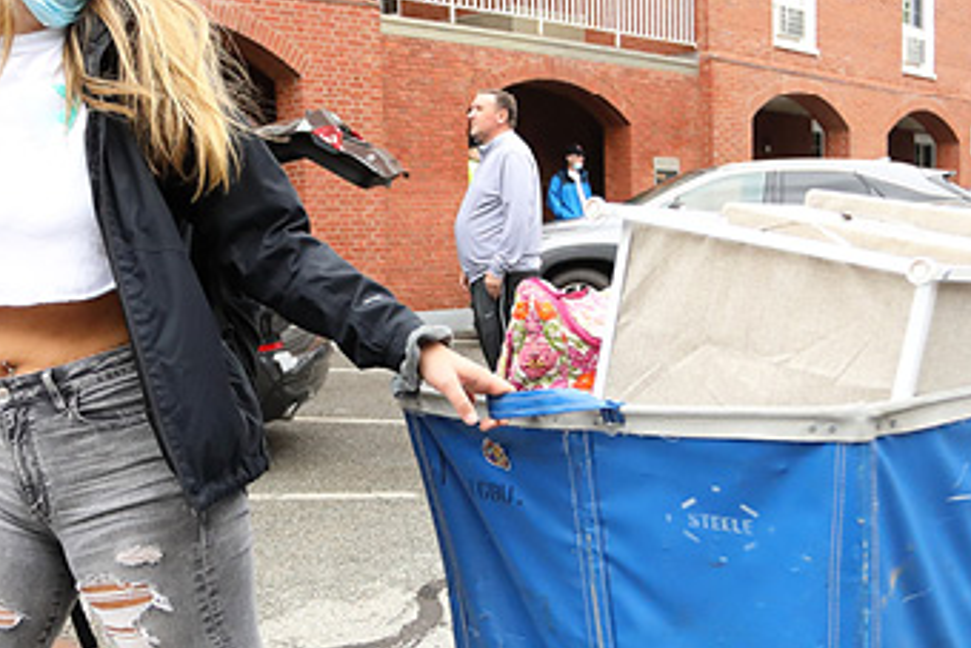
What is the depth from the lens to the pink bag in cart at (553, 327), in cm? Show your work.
Opposite edges: (544, 280), (522, 390)
Actual size parallel to the image plane ~ 19.8 cm
Size in pixels = sqrt((544 - 522)**2 + (390 - 280)**2) = 112 px
Focal length ~ 1200 px
Distance from the camera = focal length * actual size / size in pixels = 1200 * 19.8 / 112 = 212.1 cm
